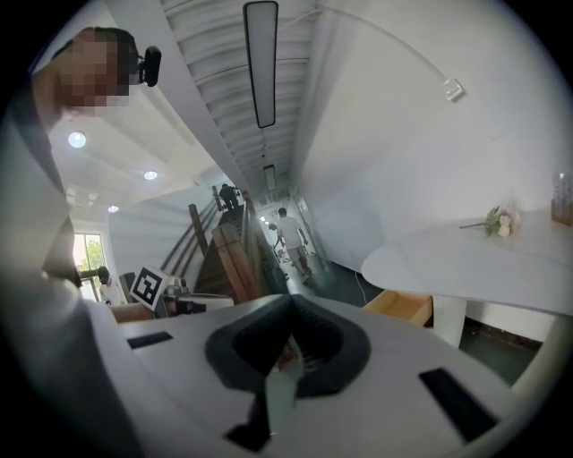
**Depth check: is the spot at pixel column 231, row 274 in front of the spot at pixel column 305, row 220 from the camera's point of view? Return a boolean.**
True

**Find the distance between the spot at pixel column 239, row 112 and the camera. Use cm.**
Around 131 centimetres

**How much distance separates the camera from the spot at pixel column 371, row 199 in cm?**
Around 113 centimetres

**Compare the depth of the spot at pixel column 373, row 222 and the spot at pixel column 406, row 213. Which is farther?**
The spot at pixel column 373, row 222

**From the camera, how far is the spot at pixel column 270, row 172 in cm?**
Around 253 centimetres

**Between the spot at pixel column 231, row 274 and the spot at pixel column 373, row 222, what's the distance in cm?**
Around 136 centimetres

